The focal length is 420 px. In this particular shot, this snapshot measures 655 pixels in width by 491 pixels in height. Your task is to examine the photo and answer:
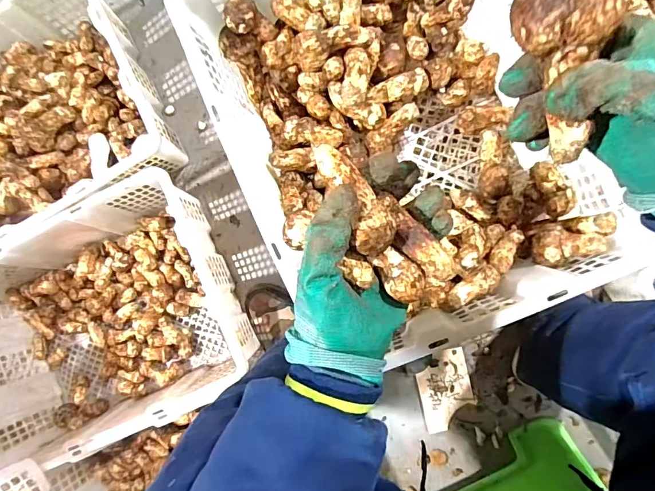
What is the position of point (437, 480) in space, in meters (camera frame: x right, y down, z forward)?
(0.186, 0.404, 0.707)

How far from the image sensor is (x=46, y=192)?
0.702 m

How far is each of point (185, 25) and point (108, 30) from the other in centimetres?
27.2

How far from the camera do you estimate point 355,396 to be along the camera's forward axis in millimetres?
282

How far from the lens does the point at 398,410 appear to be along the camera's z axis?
732 mm

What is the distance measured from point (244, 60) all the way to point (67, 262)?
1.794 ft

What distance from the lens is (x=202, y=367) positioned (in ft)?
2.568

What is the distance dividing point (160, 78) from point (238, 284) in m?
0.420

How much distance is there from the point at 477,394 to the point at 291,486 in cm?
55.4

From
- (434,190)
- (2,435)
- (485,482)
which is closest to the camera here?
(434,190)

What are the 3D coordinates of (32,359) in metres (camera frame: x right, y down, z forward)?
(-0.607, 0.237, 0.825)

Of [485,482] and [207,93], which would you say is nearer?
[207,93]

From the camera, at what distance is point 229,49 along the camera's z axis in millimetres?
526

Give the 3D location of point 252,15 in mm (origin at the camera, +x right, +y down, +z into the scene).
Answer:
(-88, -264, 494)

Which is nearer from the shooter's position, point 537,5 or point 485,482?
point 537,5

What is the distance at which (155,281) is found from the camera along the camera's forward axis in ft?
2.503

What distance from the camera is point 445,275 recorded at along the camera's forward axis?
28.9cm

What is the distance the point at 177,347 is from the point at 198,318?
0.243 feet

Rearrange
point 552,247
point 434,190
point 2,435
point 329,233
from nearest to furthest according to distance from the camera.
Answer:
point 329,233 < point 434,190 < point 552,247 < point 2,435

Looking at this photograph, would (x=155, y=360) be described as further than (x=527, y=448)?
Yes

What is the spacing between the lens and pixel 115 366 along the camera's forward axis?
2.572 feet

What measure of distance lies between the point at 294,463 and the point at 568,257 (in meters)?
0.370

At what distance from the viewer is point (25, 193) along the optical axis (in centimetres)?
68.2
